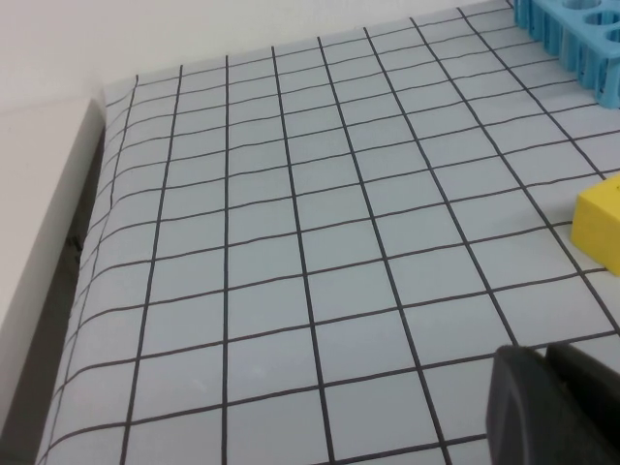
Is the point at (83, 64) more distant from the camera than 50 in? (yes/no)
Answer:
No
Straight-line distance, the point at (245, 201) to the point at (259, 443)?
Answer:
7 in
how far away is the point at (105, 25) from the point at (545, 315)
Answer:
20 in
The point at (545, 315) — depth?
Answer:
12 in
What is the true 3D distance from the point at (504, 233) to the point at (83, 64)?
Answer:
18 in
